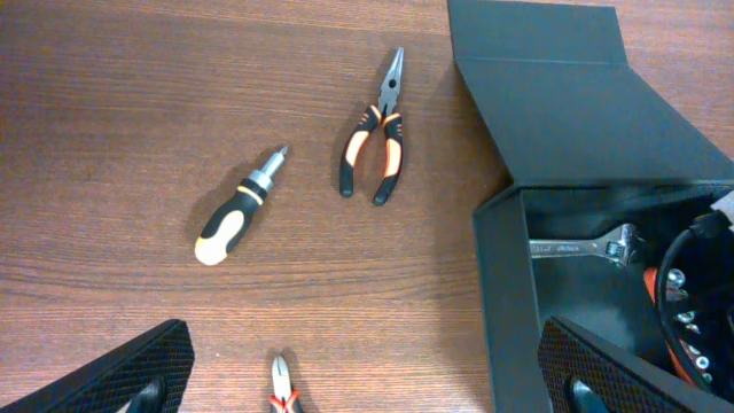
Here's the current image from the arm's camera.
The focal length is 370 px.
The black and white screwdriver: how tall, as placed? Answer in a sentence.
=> As it sits, the black and white screwdriver is 3.1 centimetres tall.
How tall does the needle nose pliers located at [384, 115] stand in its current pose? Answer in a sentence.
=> The needle nose pliers located at [384, 115] rise 1.9 centimetres from the table.
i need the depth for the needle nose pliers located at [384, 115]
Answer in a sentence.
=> In this image, the depth of the needle nose pliers located at [384, 115] is roughly 35.2 centimetres.
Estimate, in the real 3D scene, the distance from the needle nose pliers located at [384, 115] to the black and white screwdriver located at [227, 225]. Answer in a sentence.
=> The distance of the needle nose pliers located at [384, 115] from the black and white screwdriver located at [227, 225] is about 17.2 centimetres.
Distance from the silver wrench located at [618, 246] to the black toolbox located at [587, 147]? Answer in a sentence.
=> The 3D distance between the black toolbox located at [587, 147] and the silver wrench located at [618, 246] comes to 10.8 centimetres.
